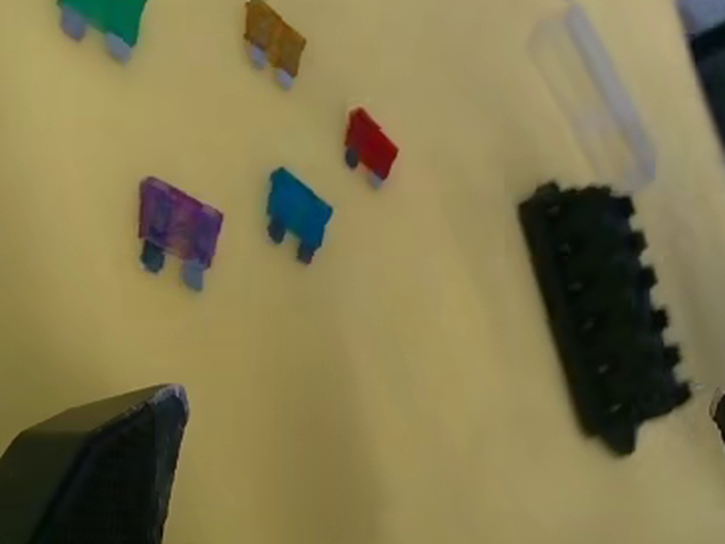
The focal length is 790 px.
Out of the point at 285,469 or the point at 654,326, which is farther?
the point at 654,326

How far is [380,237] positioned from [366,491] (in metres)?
0.075

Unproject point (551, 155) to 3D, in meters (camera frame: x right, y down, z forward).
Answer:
(0.082, -0.050, 0.344)

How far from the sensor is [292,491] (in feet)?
0.509

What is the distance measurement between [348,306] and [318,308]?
0.038 feet

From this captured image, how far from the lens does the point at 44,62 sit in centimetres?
15.3

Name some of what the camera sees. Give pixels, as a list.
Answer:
- clear cover (594, 90)

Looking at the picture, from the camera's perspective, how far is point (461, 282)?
0.244 metres

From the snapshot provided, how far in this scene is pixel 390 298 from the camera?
0.691ft

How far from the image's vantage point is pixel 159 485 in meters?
0.089

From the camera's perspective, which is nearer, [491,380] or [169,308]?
[169,308]

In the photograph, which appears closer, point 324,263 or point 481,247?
point 324,263

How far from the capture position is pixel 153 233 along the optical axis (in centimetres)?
15.5

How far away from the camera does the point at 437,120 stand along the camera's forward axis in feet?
0.902

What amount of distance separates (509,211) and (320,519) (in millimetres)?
165

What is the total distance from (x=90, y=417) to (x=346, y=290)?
0.120 m

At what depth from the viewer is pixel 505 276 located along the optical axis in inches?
10.58

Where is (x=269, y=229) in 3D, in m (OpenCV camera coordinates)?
(-0.022, -0.010, 0.183)
